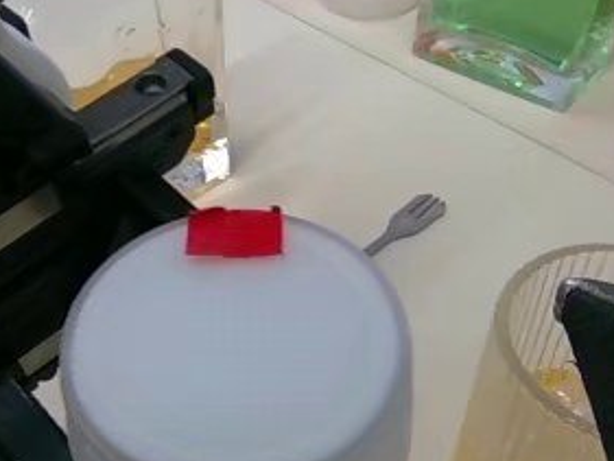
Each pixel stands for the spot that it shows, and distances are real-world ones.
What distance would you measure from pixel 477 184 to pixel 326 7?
0.561 feet

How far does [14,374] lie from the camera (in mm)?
146

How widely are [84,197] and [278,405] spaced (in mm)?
70

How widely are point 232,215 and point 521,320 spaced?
0.15m

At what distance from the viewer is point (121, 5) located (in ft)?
1.04

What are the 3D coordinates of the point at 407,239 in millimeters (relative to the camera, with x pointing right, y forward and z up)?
(42, 383, -4)

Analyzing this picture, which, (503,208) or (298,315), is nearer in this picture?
(298,315)

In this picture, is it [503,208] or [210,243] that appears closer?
[210,243]

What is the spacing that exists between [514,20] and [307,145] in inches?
4.81

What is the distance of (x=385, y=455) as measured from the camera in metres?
0.10

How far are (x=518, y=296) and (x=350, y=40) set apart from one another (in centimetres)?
29.3

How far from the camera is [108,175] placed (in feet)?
0.49

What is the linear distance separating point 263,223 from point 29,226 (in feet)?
0.17

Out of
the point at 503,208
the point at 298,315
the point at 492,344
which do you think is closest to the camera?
the point at 298,315

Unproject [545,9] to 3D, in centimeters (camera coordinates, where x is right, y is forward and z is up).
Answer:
(11.4, 43.7, 10.7)

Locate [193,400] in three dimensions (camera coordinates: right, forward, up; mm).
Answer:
(-12, 90, -18)

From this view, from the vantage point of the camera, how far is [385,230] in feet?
1.27

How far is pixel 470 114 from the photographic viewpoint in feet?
1.49

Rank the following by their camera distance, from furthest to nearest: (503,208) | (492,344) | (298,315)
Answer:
(503,208)
(492,344)
(298,315)

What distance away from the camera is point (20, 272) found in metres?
0.14

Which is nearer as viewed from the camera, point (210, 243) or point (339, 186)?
point (210, 243)

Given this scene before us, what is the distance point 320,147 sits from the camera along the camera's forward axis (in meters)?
0.43

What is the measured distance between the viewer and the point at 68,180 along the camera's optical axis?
141mm
